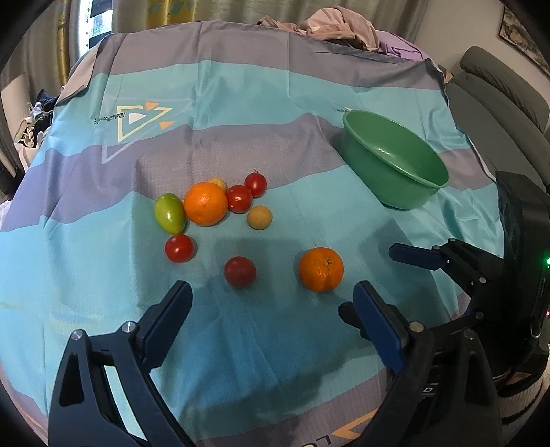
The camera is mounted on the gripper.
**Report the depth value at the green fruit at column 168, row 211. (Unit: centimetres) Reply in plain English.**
The camera sees the green fruit at column 168, row 211 at a depth of 19 cm.

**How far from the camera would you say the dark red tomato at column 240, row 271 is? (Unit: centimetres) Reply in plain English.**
The camera sees the dark red tomato at column 240, row 271 at a depth of 17 cm.

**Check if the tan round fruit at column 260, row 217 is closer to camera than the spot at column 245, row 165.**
yes

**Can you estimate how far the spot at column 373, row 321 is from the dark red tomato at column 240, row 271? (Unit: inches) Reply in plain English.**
As the crow flies, the dark red tomato at column 240, row 271 to the spot at column 373, row 321 is 5 in.

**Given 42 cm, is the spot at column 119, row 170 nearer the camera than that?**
yes

